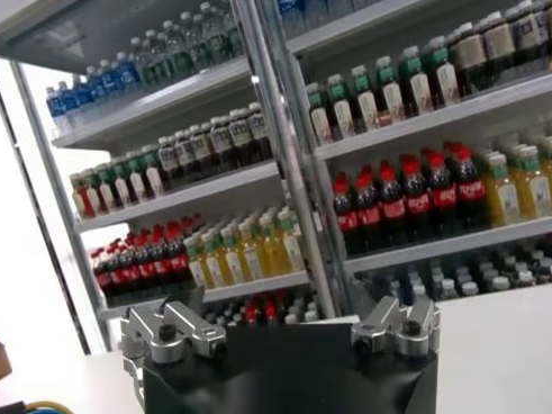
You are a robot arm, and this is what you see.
How far away from the viewer does the spot at pixel (425, 18) sit in cm? No need to be exact. Say it as you would aloud.
Answer:
one hundred twenty-two centimetres
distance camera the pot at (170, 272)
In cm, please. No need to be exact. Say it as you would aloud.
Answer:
not visible
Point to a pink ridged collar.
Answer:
not in frame
